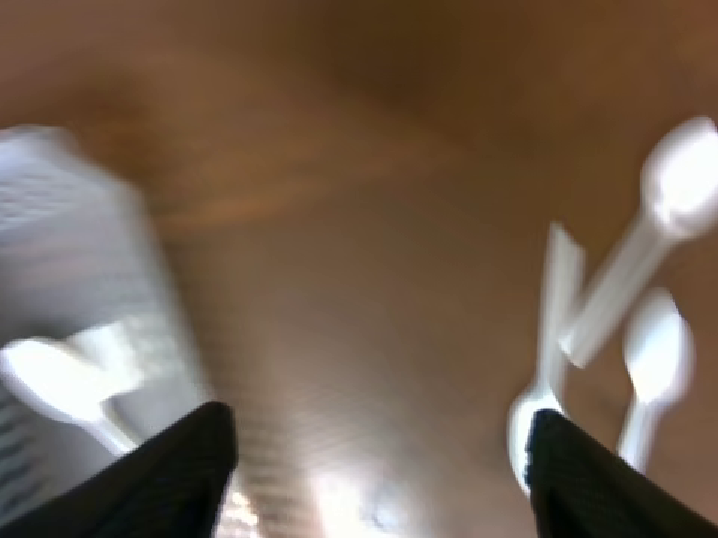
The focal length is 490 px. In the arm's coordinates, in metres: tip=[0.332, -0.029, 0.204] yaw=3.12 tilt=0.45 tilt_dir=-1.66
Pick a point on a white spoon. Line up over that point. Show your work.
White spoon: at (59, 383)
Where the gripper would land: (368, 328)
Offset right in the image ≈ -0.189 m
Offset up in the image ≈ -0.033 m
Image right, in the arm's axes = (cos(yaw), sin(yaw)) = (cos(3.12), sin(3.12)) = (-1.000, 0.022)
Image up, in the arm's axes = (-sin(yaw), cos(yaw)) = (-0.022, -1.000)
Move = offset right × image right + offset up × image up = -0.189 × (-1.000, 0.022) + (-0.033) × (-0.022, -1.000) = (0.190, 0.029) m
Goal = tip + move = (0.332, -0.029) + (0.190, 0.029) = (0.522, 0.000) m
Distance to move = √(0.190² + 0.029²) = 0.192 m
Lined up to begin with (within 0.02 m)? 0.192 ≥ 0.02, so no
